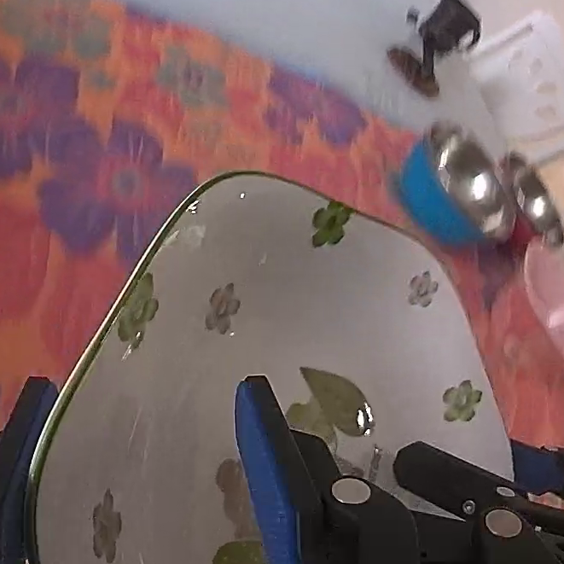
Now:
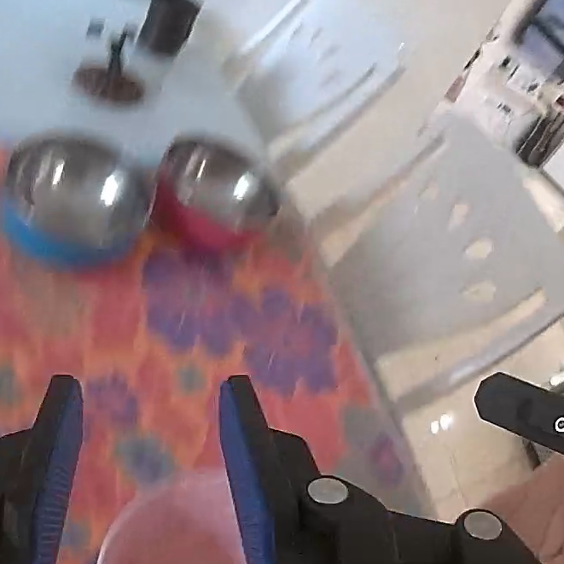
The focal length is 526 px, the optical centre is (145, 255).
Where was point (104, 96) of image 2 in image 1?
[415, 83]
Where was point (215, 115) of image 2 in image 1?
[482, 124]
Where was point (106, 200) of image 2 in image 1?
[469, 193]
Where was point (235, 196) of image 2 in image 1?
[529, 212]
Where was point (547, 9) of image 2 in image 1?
out of view
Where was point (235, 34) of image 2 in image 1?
hidden
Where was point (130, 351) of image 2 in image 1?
[477, 326]
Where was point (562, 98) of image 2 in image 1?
out of view
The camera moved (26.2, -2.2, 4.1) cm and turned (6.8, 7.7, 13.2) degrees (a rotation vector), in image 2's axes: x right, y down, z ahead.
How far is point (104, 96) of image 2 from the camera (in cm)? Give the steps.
Match in image 1: (415, 83)
Lens distortion: too large to triangulate
Depth ≈ 61.1 cm
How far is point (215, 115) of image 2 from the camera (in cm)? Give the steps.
Match in image 1: (482, 124)
Lens distortion: too large to triangulate
Depth ≈ 68.2 cm
